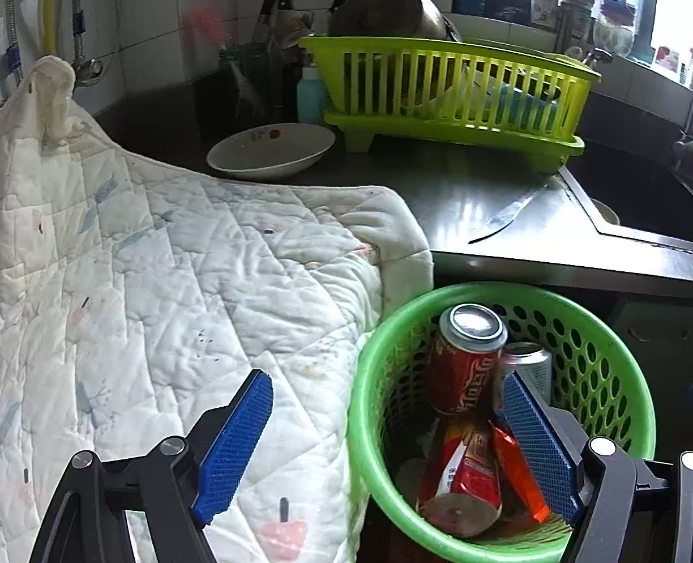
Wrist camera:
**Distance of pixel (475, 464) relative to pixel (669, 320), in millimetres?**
The segment joining pixel (669, 320) and pixel (475, 464) has a length of 348 mm.

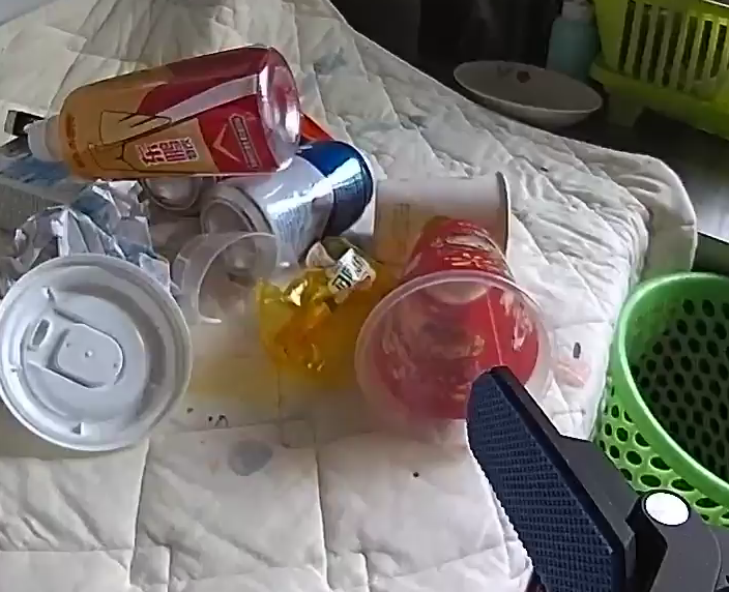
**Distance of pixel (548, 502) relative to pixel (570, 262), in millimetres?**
The segment joining pixel (570, 262) and pixel (548, 502) has a length of 387 mm.

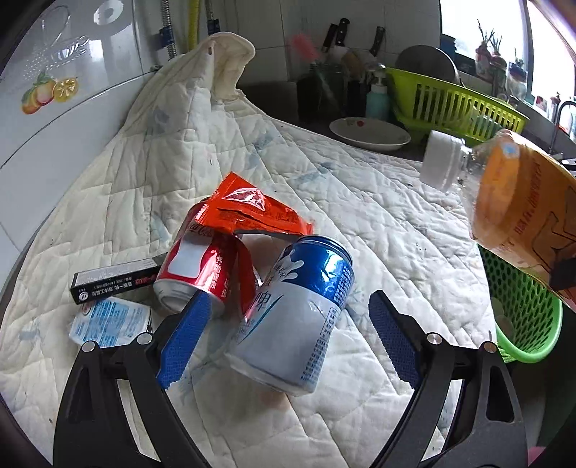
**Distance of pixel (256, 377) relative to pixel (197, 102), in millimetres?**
The segment joining pixel (197, 102) and pixel (256, 377) has a length of 315 mm.

